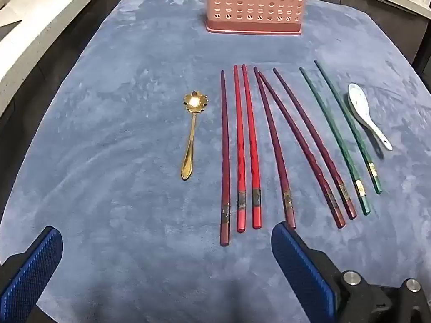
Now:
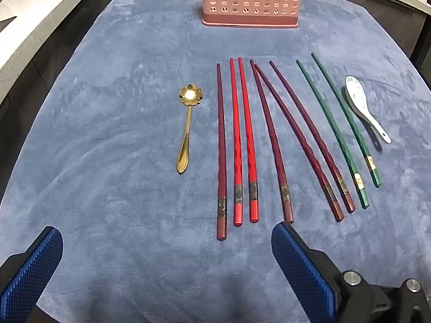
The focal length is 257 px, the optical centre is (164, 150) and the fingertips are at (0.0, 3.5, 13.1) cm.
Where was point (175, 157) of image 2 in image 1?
[180, 163]
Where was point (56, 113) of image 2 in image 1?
[61, 118]
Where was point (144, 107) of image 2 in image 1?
[149, 112]
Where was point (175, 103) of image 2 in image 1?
[179, 109]
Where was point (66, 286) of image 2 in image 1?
[70, 290]
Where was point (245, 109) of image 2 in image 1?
[249, 116]
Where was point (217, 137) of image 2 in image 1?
[221, 143]
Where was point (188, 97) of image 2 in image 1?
[193, 104]
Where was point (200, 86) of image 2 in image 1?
[204, 93]
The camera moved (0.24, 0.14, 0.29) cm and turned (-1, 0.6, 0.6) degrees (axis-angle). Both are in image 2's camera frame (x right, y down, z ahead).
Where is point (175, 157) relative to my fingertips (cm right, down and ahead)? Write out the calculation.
In image 1: (180, 163)
Lens distortion: small
Without the rotation = (180, 163) rotated by (1, -0.6, -0.6) degrees = (177, 158)
Disparity in x = 177 − 175 = 2 px, too small to triangulate
Estimated depth ≈ 26.9 cm
Right of the camera = (x − centre x) × depth ÷ focal length = (175 − 164) × 26.9 ÷ 257 = 1.2 cm
Down from the camera = (y − centre y) × depth ÷ focal length = (157 − 150) × 26.9 ÷ 257 = 0.7 cm
From the fingertips = (right, down, depth) − fingertips = (1.2, 0.7, 26.9) − (0.0, 3.5, 13.1) = (1.2, -2.8, 13.8) cm
If I closed now, would that point be between the fingertips? no
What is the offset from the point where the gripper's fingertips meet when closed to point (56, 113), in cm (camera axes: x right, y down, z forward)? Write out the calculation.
In image 1: (61, 118)
Lens distortion: small
Without the rotation = (61, 118) rotated by (1, -0.6, -0.6) degrees = (57, 114)
Disparity in x = 57 − 56 = 1 px, too small to triangulate
Estimated depth ≈ 33.3 cm
Right of the camera ≈ -15.1 cm
Down from the camera ≈ -5.2 cm
From the fingertips = (right, down, depth) − fingertips = (-15.1, -5.2, 33.3) − (0.0, 3.5, 13.1) = (-15.1, -8.7, 20.2) cm
If I closed now, would that point be between the fingertips? no
